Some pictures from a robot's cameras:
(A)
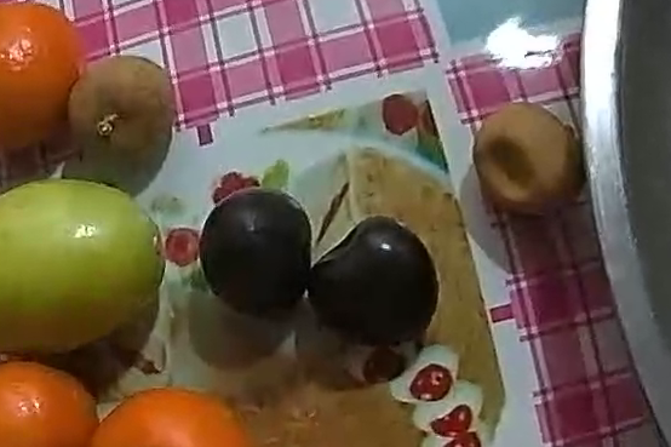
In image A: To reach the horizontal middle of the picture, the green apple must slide right.
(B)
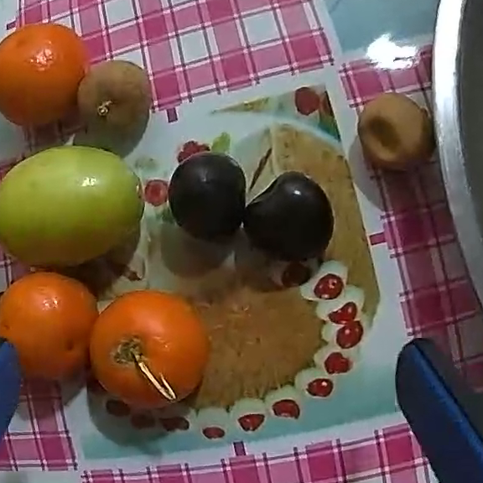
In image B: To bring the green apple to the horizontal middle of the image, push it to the right.
